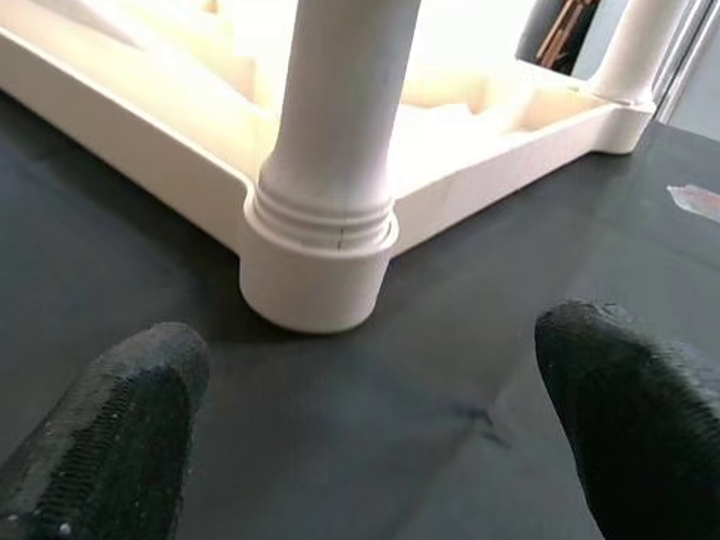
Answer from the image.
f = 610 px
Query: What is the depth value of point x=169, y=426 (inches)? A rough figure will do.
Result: Approximately 3 inches
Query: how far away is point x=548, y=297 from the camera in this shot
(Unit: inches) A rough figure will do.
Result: Approximately 11 inches
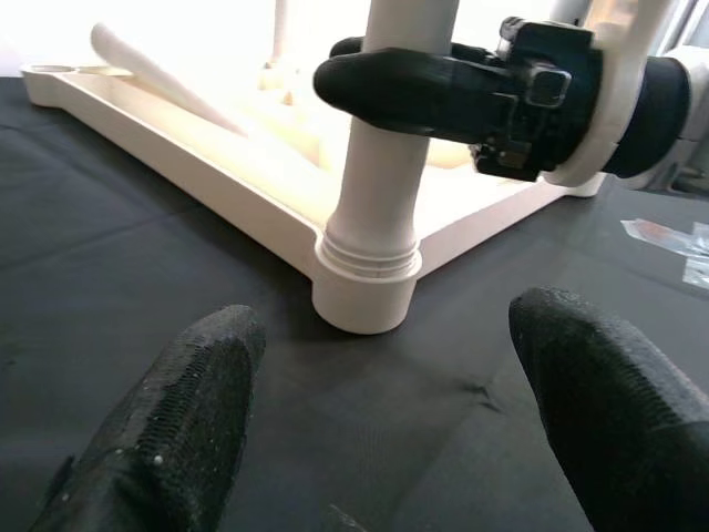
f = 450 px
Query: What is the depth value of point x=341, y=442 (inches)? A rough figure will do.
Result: Approximately 7 inches
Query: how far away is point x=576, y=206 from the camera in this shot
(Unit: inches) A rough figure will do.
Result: Approximately 18 inches
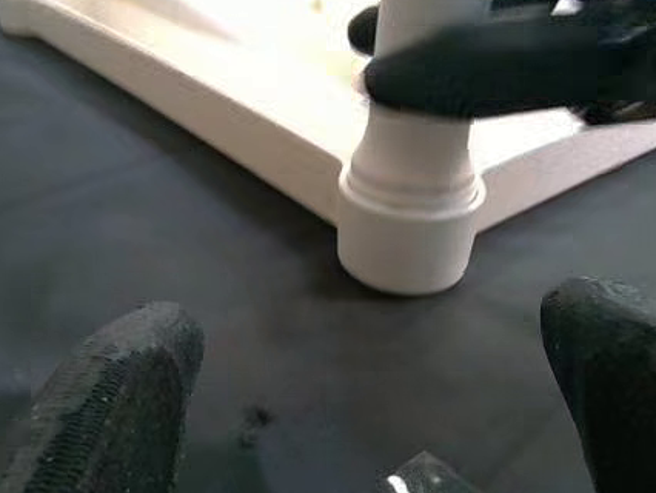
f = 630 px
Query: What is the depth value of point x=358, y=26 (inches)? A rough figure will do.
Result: Approximately 9 inches
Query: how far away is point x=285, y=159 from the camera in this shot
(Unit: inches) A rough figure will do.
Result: Approximately 12 inches
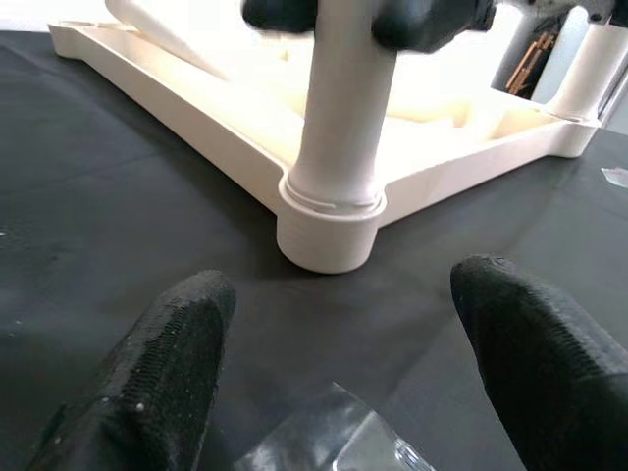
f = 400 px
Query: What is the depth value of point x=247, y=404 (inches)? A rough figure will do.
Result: Approximately 6 inches
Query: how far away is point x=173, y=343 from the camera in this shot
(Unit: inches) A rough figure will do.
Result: Approximately 3 inches
